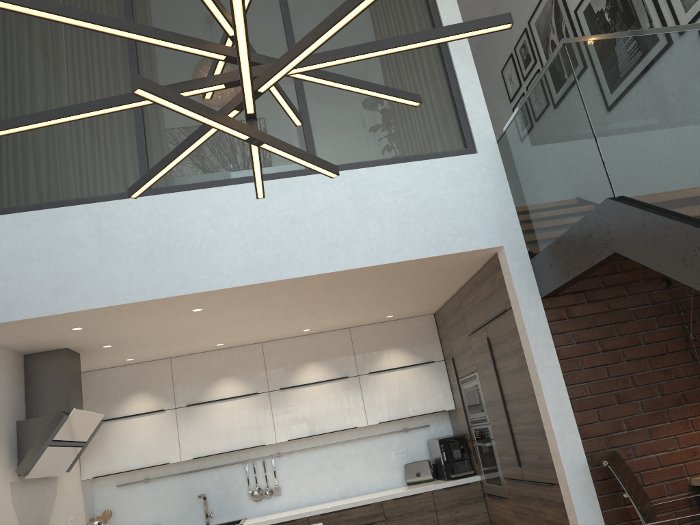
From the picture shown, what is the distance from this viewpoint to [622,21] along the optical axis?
4606 millimetres

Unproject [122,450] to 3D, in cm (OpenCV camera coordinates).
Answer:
(-203, 168, 542)

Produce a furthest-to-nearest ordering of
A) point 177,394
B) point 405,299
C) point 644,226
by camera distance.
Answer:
1. point 177,394
2. point 405,299
3. point 644,226

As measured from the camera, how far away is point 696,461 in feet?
12.4

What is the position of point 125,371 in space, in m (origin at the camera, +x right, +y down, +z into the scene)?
(-2.08, 1.01, 5.63)

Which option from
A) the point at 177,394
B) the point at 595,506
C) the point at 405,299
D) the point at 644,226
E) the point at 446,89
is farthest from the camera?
the point at 177,394

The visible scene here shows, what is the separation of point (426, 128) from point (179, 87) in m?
3.21

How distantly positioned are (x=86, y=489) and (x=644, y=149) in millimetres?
5217

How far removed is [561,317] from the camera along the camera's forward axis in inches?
157

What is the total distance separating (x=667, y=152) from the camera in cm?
266

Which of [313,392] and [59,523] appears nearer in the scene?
[59,523]

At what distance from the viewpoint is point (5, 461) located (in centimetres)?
397

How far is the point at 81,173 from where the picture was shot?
13.2ft

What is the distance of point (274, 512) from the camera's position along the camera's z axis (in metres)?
5.68

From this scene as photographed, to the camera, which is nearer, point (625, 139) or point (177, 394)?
point (625, 139)

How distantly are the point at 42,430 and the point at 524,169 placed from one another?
377 centimetres

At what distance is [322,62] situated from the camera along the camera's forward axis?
1327 millimetres

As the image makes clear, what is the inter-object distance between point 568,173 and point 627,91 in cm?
71

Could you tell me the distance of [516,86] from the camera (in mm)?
6515

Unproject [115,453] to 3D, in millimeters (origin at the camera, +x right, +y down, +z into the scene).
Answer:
(-2094, 1704, 5406)

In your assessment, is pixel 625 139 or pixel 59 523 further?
pixel 59 523

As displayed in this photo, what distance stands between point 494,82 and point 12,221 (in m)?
5.34

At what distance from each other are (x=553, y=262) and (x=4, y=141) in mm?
3661
